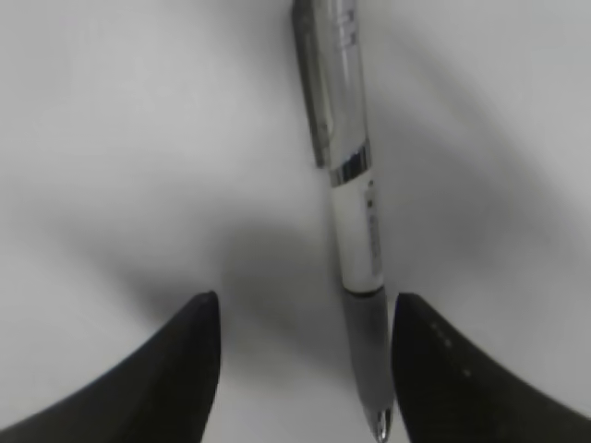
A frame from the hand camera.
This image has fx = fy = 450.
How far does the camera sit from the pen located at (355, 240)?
118 mm.
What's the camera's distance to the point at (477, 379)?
78 mm.
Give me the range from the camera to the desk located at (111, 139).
116 mm.
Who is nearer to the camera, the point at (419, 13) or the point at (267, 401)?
The point at (419, 13).
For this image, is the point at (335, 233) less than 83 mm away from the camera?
No.
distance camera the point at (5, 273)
126 mm.
